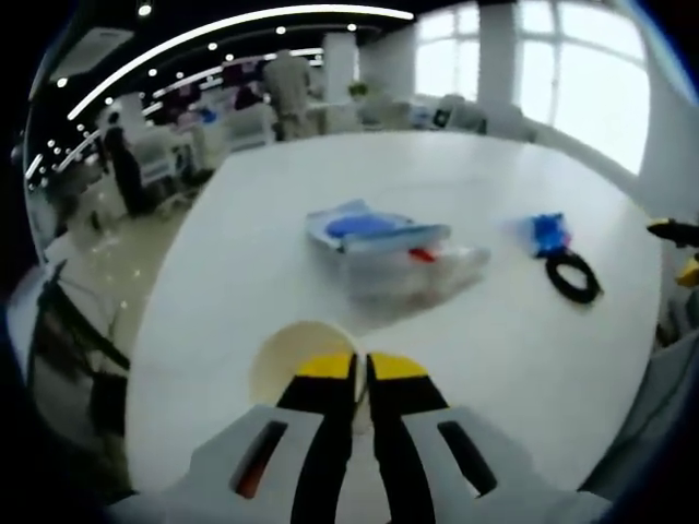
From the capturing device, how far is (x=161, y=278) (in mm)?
267

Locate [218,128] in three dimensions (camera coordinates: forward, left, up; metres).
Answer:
(3.537, 2.816, 2.594)

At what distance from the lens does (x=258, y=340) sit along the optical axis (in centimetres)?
20.5

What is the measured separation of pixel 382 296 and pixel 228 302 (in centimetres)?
18.0

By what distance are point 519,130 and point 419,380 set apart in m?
1.824

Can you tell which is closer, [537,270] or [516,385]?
[516,385]

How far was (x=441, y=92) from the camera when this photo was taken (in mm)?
2932

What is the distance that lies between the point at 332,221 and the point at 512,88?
9.931 feet

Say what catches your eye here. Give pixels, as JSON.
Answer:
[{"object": "small paper cup", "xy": [297, 360]}, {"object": "flat blue-and-pale packet", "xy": [366, 227]}]

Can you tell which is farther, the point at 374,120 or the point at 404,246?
the point at 374,120

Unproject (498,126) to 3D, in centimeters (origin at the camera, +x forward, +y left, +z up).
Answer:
(112.5, -90.5, 84.5)

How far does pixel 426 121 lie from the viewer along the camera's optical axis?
8.046ft

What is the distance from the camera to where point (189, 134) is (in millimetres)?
2250

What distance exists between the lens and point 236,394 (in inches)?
6.27

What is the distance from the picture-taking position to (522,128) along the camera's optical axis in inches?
46.21

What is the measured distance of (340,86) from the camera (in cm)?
424.4

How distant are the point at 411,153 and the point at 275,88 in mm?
2041

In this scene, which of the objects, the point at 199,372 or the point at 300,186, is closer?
the point at 199,372
